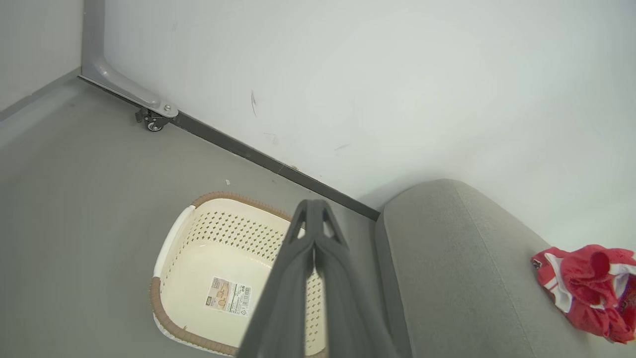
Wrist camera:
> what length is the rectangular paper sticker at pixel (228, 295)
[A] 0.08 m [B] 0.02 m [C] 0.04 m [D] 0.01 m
[A] 0.08 m
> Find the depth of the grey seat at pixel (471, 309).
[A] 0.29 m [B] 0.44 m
[B] 0.44 m
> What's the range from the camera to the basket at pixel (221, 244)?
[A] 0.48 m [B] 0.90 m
[A] 0.48 m
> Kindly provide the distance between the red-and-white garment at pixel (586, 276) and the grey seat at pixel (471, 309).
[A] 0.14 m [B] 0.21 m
[B] 0.21 m
